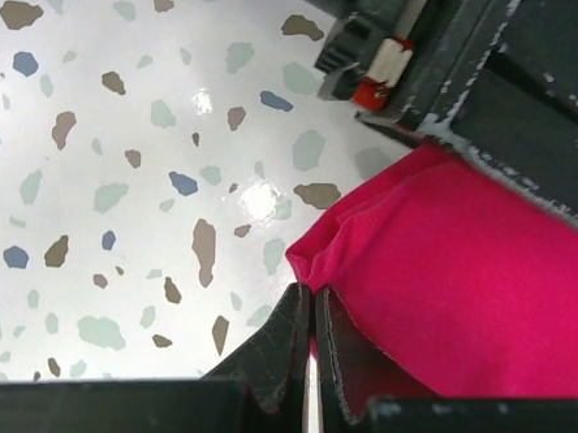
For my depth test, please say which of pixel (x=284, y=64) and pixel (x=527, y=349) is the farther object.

Pixel (x=284, y=64)

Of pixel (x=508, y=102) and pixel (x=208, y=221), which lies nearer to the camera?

Pixel (x=508, y=102)

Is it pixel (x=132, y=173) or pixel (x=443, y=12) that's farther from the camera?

Pixel (x=132, y=173)

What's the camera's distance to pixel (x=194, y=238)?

24.3 centimeters

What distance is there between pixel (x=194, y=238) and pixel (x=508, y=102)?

16.2 centimeters

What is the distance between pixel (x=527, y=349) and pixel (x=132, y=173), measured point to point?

19.0 centimeters

